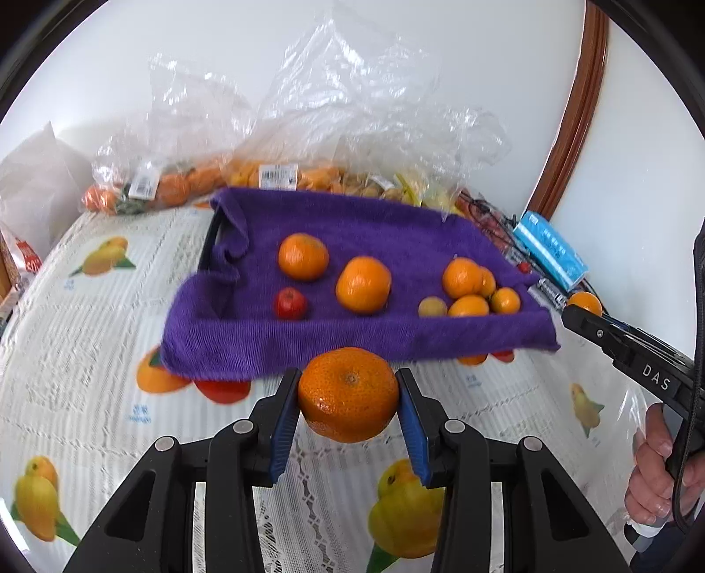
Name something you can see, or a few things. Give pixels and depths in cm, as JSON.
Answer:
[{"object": "towel", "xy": [353, 335], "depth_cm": 16.4}]

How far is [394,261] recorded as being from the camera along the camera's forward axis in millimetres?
288

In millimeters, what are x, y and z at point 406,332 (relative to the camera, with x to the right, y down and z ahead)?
(39, 18, 176)

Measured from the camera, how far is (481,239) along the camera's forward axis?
0.328m

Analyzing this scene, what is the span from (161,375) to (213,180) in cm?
29.1

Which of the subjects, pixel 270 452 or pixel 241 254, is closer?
pixel 270 452

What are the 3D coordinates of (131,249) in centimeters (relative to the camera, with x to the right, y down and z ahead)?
(-22.3, -5.8, 20.9)

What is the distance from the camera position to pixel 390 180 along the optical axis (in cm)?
40.1

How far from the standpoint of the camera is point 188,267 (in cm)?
21.2

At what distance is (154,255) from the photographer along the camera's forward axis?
0.211 metres

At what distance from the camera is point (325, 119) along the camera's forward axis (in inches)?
10.62

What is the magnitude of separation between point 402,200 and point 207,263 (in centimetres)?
30.4

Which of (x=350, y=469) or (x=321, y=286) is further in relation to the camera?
(x=321, y=286)

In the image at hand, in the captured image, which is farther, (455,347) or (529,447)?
(455,347)

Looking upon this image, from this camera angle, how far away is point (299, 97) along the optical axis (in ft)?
0.625

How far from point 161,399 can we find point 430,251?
321 millimetres

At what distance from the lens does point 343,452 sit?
0.140 metres

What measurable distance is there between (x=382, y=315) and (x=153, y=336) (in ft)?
0.594
